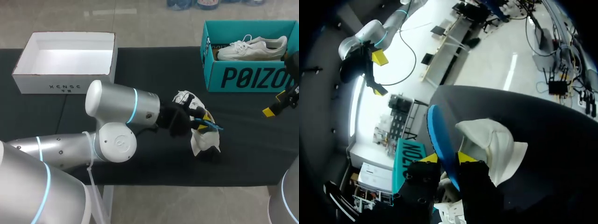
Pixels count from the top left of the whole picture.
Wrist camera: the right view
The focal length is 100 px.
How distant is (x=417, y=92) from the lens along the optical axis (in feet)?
8.931

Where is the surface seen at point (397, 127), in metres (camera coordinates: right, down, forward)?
(-1.445, 0.371, 2.499)

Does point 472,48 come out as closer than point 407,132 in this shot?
Yes

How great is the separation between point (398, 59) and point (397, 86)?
79.4cm

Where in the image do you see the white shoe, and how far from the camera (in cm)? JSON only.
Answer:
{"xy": [495, 144], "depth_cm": 10.0}

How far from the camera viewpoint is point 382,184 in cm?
175.2

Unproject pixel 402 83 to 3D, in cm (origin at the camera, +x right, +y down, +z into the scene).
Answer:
(-132.5, -87.2, 248.7)

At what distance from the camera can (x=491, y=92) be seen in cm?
25.3

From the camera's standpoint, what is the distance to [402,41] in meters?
2.068

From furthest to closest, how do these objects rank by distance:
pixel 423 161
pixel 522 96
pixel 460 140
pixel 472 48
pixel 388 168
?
1. pixel 388 168
2. pixel 472 48
3. pixel 460 140
4. pixel 522 96
5. pixel 423 161

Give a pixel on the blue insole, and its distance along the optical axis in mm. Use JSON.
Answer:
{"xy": [437, 136], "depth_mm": 95}

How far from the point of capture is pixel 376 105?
7.810 ft

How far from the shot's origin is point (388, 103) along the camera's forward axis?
7.387ft

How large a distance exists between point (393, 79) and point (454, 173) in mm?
2959

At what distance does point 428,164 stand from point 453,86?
17.54 inches

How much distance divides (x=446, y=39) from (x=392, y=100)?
2187 mm

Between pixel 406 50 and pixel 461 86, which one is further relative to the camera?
pixel 406 50

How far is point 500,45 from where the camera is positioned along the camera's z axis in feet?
4.093

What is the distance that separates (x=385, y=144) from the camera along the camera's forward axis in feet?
9.107
